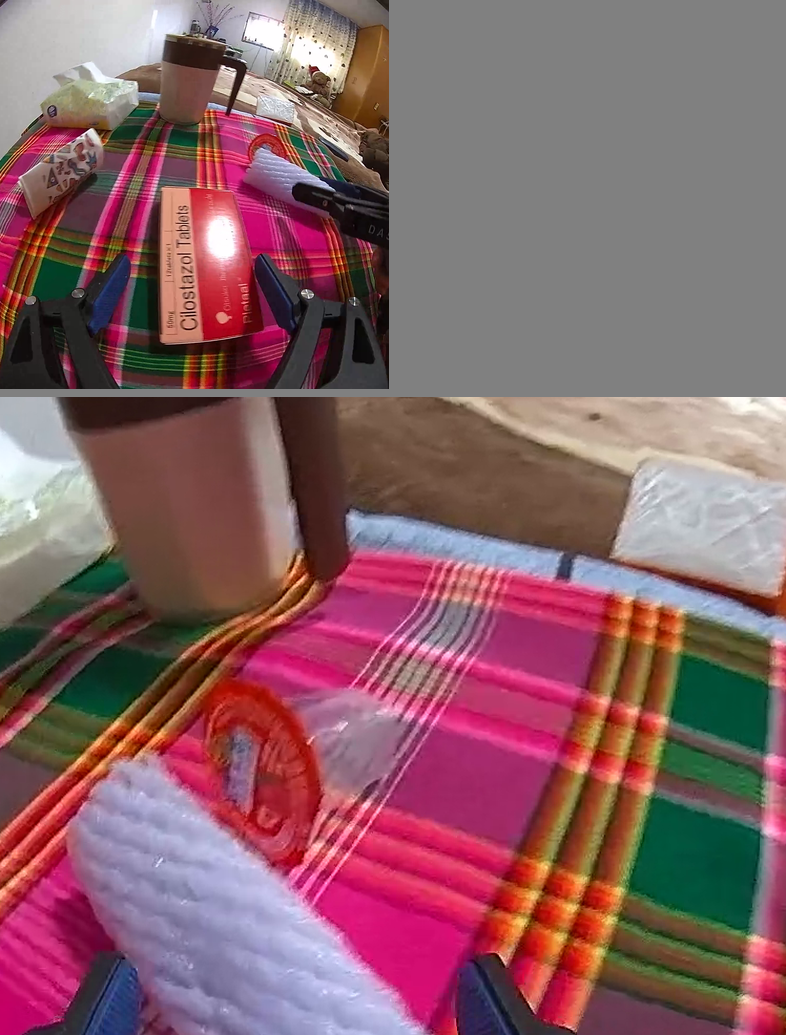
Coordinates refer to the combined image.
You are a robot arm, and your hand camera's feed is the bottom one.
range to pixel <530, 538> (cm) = 43
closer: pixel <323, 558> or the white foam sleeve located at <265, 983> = white foam sleeve located at <265, 983>
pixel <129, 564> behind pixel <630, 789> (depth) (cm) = 8
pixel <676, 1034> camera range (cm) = 12
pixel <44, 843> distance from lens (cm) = 17
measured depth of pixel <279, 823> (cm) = 15
